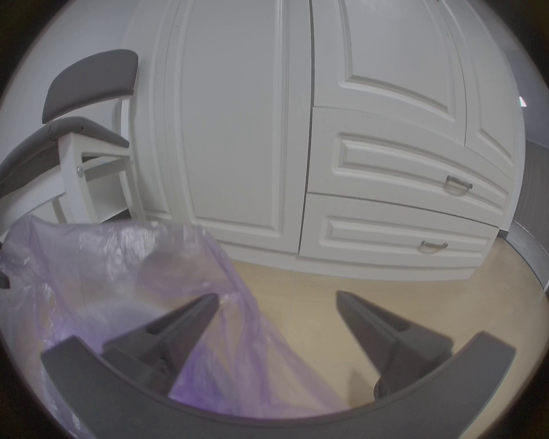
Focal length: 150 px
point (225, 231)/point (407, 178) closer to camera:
Point (407, 178).
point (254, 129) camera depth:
29 cm.
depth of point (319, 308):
34 cm.
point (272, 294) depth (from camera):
38 cm.
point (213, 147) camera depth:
33 cm.
